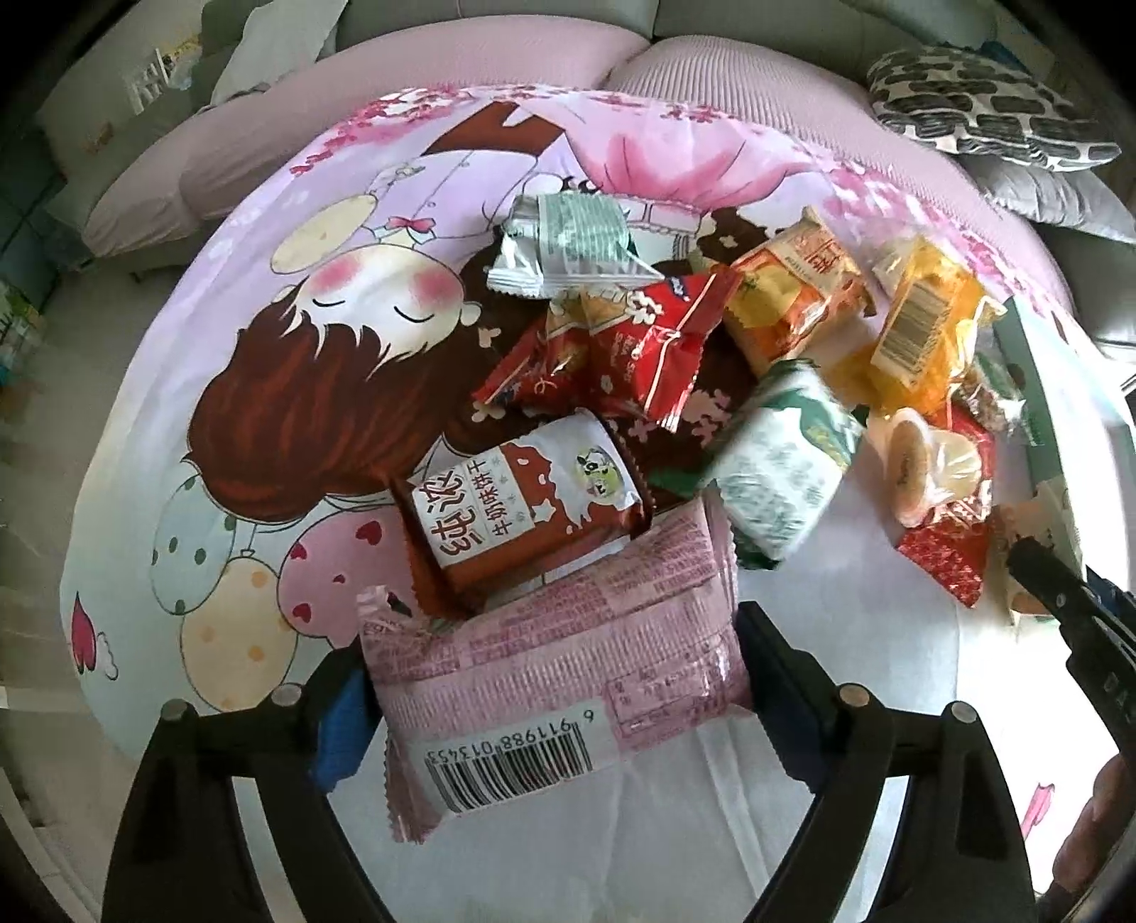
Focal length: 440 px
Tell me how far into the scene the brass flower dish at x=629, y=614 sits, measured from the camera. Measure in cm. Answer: I can't find the brass flower dish in this picture.
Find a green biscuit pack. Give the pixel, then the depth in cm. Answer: x=782, y=469, 12.4cm
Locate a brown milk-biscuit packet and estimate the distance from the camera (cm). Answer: x=519, y=508, 12.6cm
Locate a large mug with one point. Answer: I don't see a large mug.
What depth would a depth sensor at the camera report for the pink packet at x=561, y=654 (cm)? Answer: Around 8.2cm
